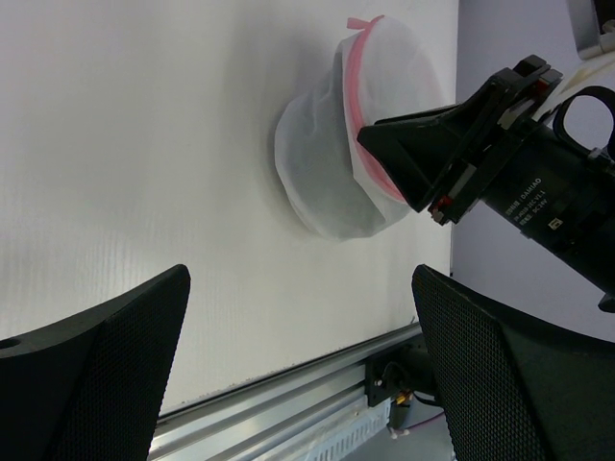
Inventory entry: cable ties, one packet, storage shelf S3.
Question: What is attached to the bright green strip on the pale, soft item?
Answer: The strip is pink, not green.

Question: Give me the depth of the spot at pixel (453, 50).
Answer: ~73.8 cm

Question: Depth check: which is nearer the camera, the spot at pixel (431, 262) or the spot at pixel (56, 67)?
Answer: The spot at pixel (56, 67)

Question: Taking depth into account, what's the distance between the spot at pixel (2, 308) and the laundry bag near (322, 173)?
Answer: ~24.3 cm

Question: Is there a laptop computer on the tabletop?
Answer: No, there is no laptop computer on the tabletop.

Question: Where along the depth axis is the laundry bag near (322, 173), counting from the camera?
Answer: ~33.3 cm

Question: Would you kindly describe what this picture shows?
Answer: A black robotic gripper is at a pale, translucent pouch-like item with a pink strip, on a light tabletop with a metal rail along its edge, while two dark gripper fingers frame the foreground.

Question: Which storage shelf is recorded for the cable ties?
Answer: The cable ties are recorded on storage shelf S3.

